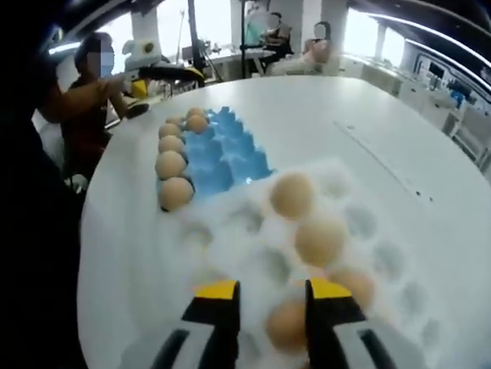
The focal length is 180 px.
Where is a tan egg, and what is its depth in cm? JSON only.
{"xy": [292, 193], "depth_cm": 16.3}
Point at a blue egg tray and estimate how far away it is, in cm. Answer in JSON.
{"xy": [223, 155], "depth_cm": 21.6}
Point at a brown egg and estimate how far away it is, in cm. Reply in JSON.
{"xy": [320, 236], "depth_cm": 14.0}
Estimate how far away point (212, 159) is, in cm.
22.3
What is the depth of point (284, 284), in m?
0.128
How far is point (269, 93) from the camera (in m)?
0.468
